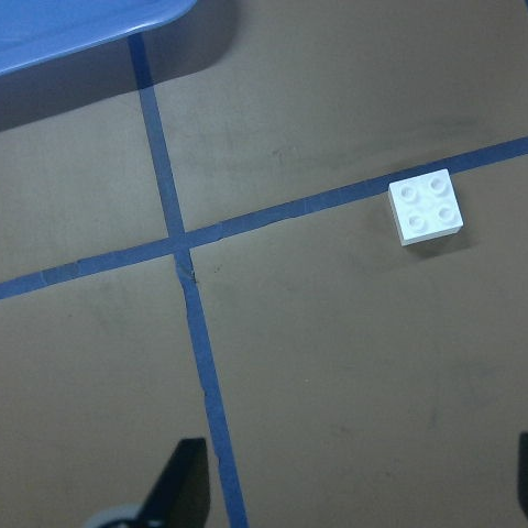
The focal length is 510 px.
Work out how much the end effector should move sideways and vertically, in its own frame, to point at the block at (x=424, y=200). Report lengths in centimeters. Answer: 4.1 cm to the right / 7.8 cm up.
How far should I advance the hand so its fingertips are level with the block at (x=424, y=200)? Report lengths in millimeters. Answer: 119 mm.
